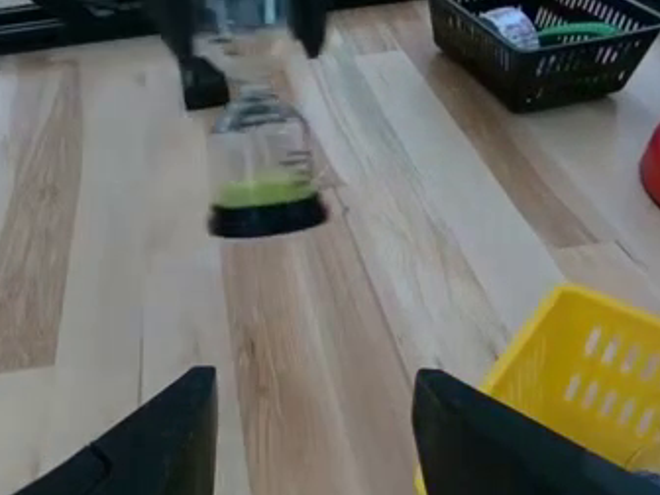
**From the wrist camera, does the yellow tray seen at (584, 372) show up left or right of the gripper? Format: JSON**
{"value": "right"}

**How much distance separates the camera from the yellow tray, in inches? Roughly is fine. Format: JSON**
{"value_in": 10}

